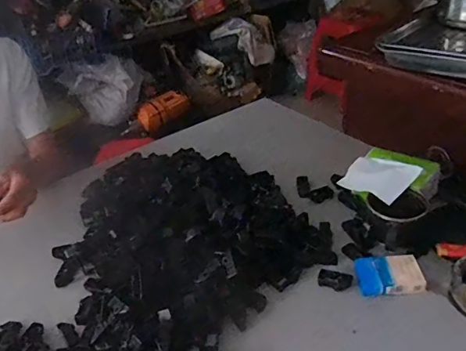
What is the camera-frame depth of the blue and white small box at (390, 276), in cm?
66.5
